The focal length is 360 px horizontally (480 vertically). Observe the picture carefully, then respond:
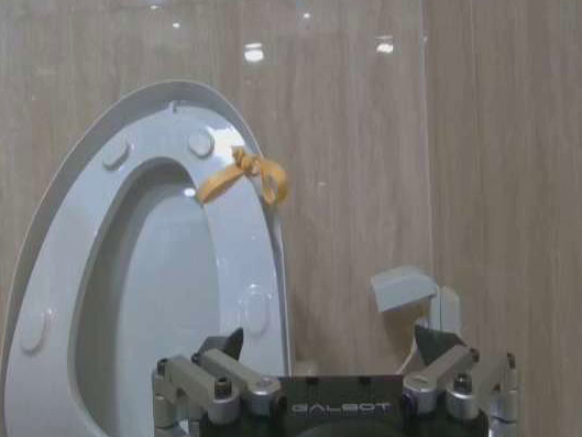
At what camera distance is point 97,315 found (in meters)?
0.51

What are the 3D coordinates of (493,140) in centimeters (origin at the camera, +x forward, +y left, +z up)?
(57.4, -33.8, 9.8)

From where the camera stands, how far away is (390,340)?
0.74 m

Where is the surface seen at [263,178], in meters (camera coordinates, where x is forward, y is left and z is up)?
(0.506, 0.038, 0.041)

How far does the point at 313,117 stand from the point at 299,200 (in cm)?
14.5

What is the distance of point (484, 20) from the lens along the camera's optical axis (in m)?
0.60

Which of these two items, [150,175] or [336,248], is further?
[336,248]

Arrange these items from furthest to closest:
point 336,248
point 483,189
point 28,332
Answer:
point 336,248 → point 483,189 → point 28,332

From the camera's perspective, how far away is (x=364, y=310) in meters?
0.75

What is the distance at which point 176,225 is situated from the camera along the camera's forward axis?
552 mm

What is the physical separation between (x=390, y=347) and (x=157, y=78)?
2.267 feet

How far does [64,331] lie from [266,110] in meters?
0.51

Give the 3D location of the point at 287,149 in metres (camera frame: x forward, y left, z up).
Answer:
(0.804, 0.006, 0.116)

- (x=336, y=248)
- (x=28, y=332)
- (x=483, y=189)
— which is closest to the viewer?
(x=28, y=332)

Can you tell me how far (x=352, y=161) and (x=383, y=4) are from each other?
282mm

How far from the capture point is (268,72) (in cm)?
82.4

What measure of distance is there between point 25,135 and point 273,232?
713 mm

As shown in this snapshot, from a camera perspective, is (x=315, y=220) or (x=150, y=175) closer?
(x=150, y=175)

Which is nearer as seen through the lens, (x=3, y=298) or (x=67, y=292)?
(x=67, y=292)

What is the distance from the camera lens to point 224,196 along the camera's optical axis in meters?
0.51

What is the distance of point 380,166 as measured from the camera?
778 mm

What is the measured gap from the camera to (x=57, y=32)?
0.88 m

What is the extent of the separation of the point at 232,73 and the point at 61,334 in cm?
53.1
